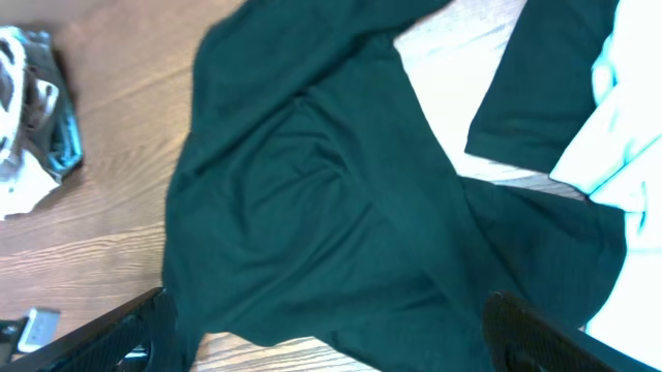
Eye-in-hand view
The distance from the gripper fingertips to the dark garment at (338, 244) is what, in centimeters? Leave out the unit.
29.7
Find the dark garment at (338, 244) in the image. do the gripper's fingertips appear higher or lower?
lower
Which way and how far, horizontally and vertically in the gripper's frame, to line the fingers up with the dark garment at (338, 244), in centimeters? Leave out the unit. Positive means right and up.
[1.1, -15.3]
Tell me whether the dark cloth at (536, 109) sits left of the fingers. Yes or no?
no
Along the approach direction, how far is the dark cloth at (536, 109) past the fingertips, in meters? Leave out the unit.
0.242
